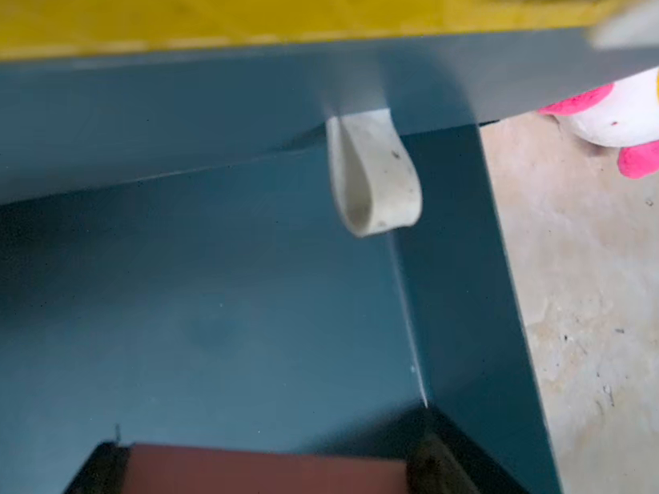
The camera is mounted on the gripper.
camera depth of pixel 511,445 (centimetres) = 22.4
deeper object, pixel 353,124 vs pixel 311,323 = pixel 311,323
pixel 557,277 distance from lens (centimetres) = 31.6
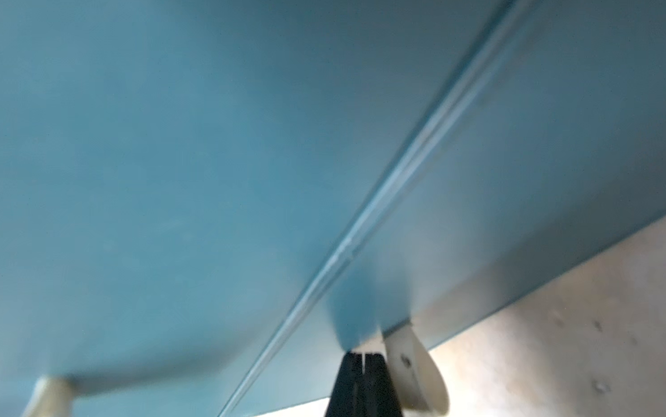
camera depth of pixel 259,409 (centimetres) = 13.6
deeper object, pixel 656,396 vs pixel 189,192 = pixel 656,396
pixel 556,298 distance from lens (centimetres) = 8.5
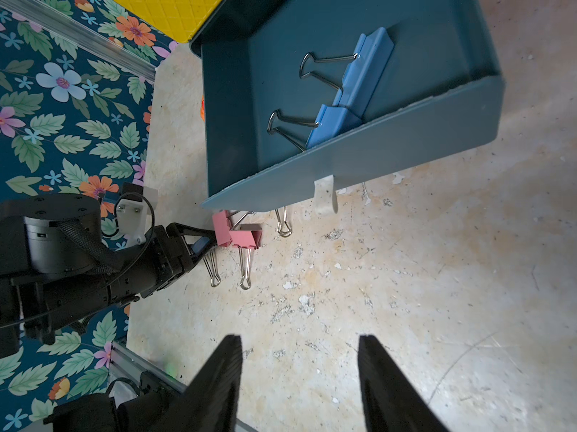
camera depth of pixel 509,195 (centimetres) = 17.3
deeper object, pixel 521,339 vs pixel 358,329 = pixel 358,329
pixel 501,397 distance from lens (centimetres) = 16.7
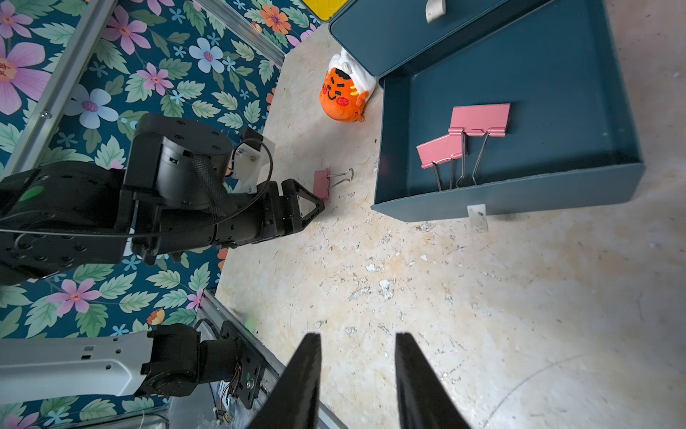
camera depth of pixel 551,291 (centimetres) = 17.9
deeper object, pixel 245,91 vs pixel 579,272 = pixel 245,91
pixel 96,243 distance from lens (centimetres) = 19.1
